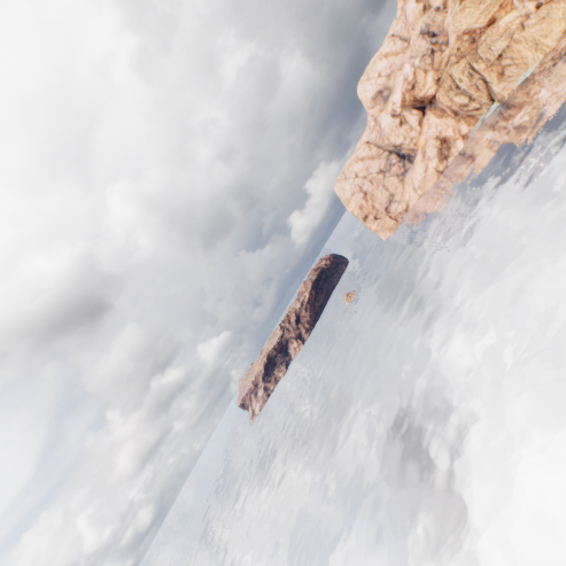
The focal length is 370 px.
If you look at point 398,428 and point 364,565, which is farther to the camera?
point 398,428

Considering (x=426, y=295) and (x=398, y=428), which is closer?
(x=398, y=428)

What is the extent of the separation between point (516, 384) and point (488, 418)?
4.67 meters

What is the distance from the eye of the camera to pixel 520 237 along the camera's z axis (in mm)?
56229

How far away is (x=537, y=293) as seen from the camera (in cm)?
4520

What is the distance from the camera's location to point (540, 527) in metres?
28.5

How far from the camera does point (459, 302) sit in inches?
2413

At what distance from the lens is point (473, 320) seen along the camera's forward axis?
54.4m

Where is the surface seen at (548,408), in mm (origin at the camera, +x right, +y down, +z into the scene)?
(24322, 11607, 34428)

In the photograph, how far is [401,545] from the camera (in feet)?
133

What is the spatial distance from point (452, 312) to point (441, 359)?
9410 millimetres

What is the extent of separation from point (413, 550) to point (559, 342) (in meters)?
26.3

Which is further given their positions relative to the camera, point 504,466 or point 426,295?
point 426,295

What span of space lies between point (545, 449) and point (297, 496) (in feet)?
188

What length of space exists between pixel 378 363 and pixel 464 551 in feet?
150

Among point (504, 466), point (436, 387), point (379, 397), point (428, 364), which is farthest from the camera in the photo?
point (379, 397)

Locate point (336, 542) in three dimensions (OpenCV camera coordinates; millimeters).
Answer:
(7961, 38341, 52423)

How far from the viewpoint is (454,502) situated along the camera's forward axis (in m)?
37.5

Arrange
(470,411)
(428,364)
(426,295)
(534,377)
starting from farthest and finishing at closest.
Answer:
1. (426,295)
2. (428,364)
3. (470,411)
4. (534,377)

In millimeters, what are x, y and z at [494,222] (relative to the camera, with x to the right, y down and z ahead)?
(36790, -10375, 66948)

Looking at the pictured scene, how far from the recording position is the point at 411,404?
5620 cm

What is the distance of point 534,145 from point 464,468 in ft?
198

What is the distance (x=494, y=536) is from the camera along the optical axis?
103ft
